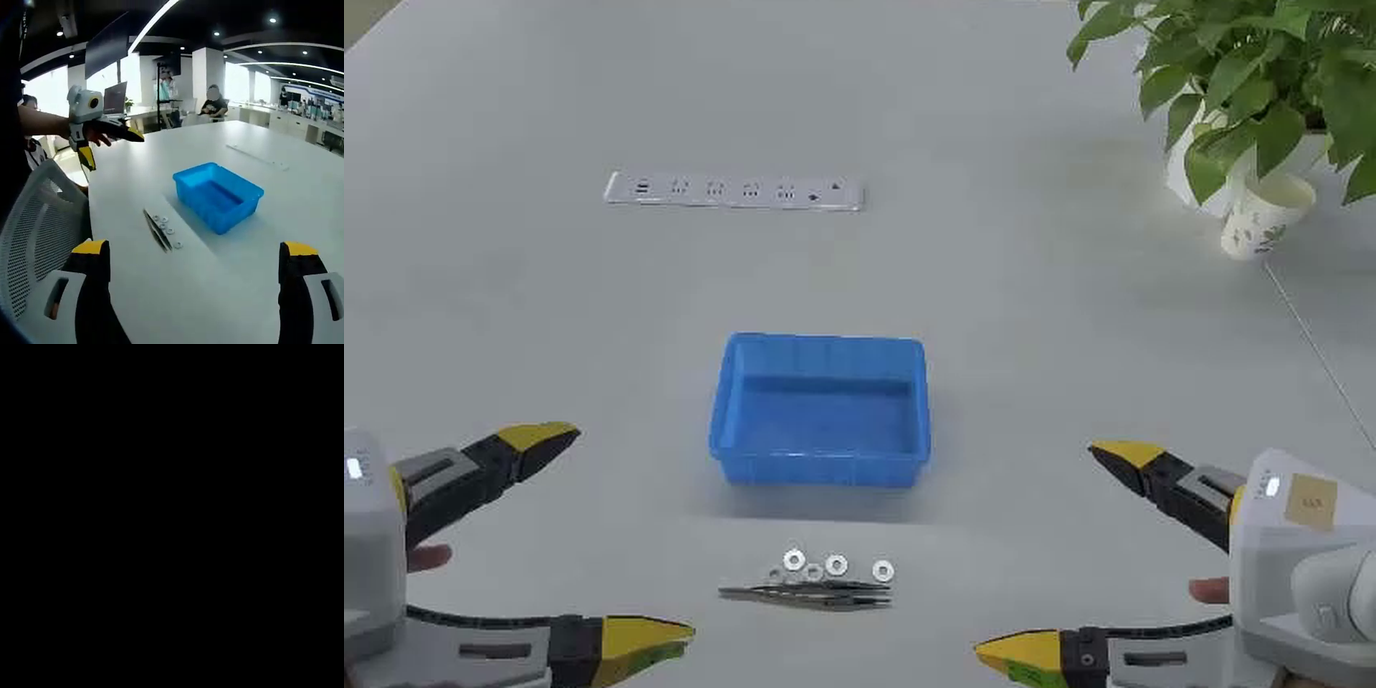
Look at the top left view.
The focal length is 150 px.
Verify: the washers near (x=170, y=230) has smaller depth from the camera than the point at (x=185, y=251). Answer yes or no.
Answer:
no
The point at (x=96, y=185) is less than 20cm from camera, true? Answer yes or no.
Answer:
no
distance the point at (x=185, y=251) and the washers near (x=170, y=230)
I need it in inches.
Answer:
2in
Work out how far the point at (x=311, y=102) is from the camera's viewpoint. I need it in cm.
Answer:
294cm
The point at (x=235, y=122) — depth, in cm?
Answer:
115cm
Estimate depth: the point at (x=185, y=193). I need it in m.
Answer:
0.31m
